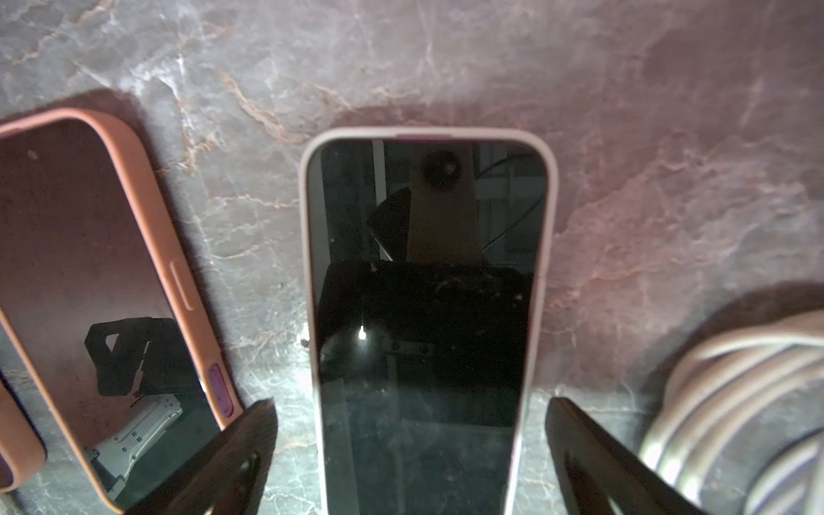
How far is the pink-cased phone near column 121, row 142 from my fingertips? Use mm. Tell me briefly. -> Around 125 mm, I'd say.
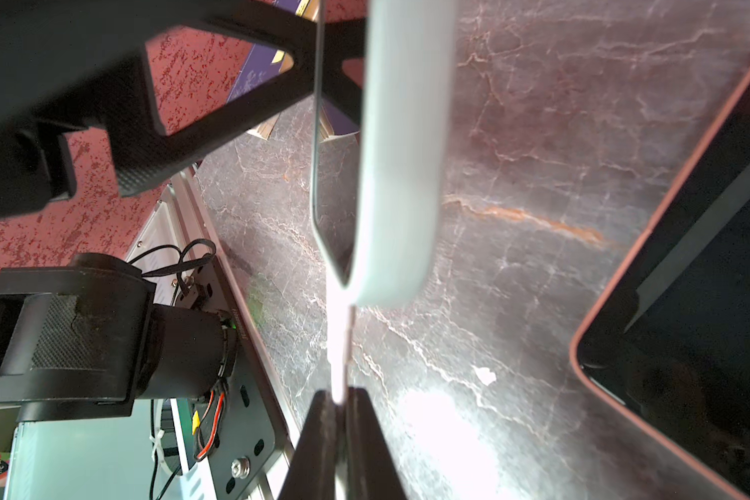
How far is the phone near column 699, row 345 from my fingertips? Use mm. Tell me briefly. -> Around 128 mm, I'd say.
